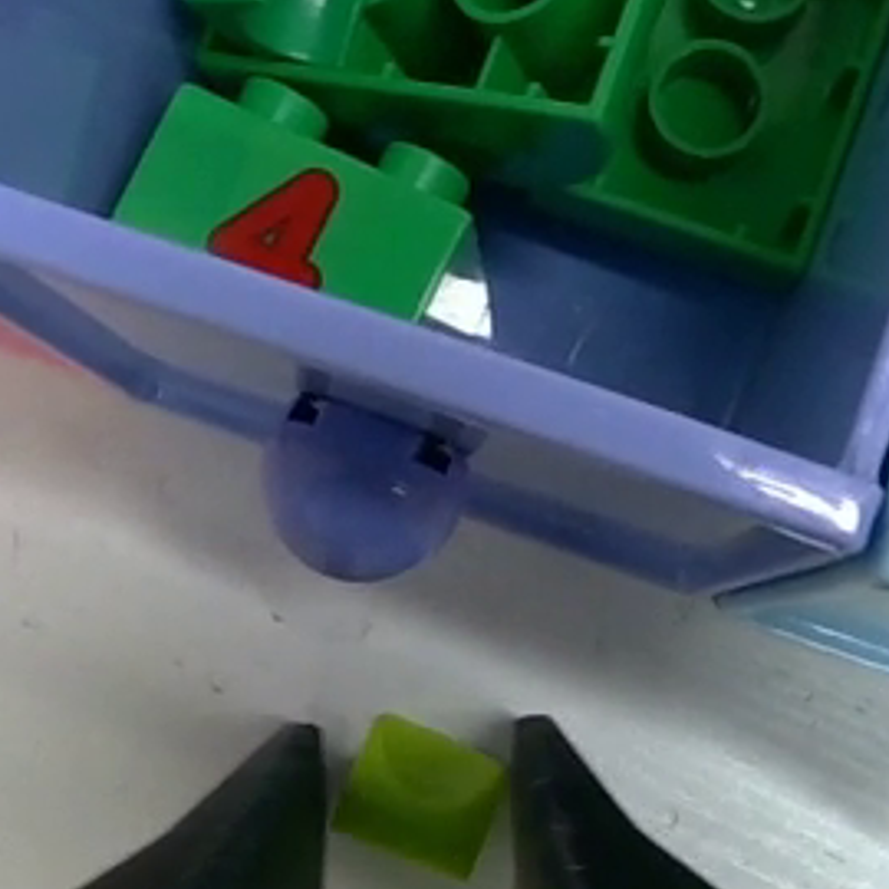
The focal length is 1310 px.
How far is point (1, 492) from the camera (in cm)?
15.8
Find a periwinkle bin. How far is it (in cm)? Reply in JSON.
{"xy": [660, 419], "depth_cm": 7.8}
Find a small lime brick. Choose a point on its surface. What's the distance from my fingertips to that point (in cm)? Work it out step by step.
Where the fingertips would meet: pixel (418, 747), depth: about 14.9 cm
Small lime brick: pixel (426, 791), depth: about 14.6 cm
Ahead = object depth - fingertip depth = 14.6 - 14.9 = -0.3 cm
Right of the fingertips: about 0.1 cm
Down from the fingertips: about 0.5 cm
Distance = sqrt(ahead^2 + right^2 + down^2) = sqrt((-0.3)^2 + 0.1^2 + 0.5^2) = 0.6 cm
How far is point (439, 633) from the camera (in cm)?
15.4
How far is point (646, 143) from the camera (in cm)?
14.3
